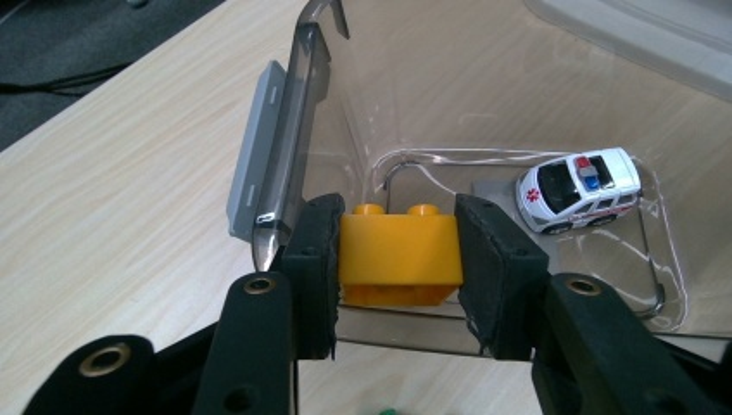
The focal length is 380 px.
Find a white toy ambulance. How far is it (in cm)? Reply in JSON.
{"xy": [577, 189], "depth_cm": 21.3}
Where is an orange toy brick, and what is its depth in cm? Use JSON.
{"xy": [397, 258], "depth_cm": 9.6}
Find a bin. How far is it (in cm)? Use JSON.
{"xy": [484, 113], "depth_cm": 28.9}
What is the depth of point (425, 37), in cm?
32.7
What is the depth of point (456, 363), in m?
0.22
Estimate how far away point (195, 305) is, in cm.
25.2
